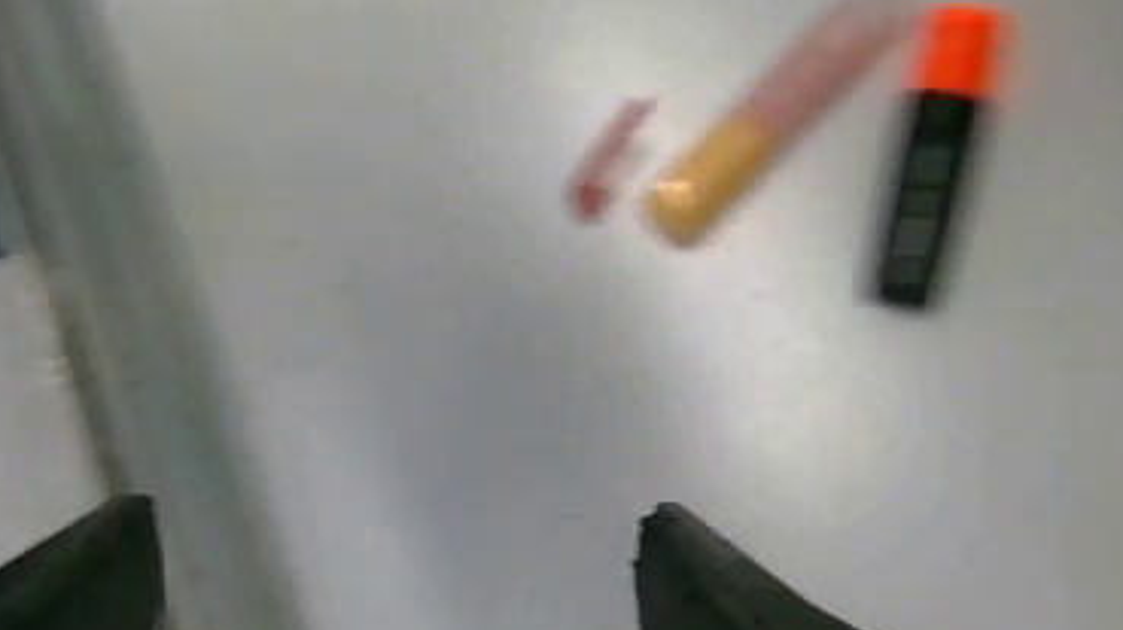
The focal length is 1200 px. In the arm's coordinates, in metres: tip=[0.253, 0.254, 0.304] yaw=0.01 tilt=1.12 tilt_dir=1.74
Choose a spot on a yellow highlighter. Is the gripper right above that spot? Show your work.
Yellow highlighter: at (871, 16)
Going straight down, the gripper lands at: (671, 603)
Offset right in the picture ≈ 0.080 m
Offset up in the picture ≈ 0.209 m
Picture right, in the arm's axes = (cos(yaw), sin(yaw)) = (cos(0.01), sin(0.01)) = (1.000, 0.010)
Picture up, in the arm's axes = (-sin(yaw), cos(yaw)) = (-0.010, 1.000)
Move = offset right * picture right + offset up * picture up = 0.080 * (1.000, 0.010) + 0.209 * (-0.010, 1.000) = (0.078, 0.210) m
New position = tip + move = (0.253, 0.254) + (0.078, 0.210) = (0.331, 0.464) m
Distance to move = sqrt(0.078^2 + 0.210^2) = 0.224 m
Lined up (within 0.02 m)? 0.224 >= 0.02, so no
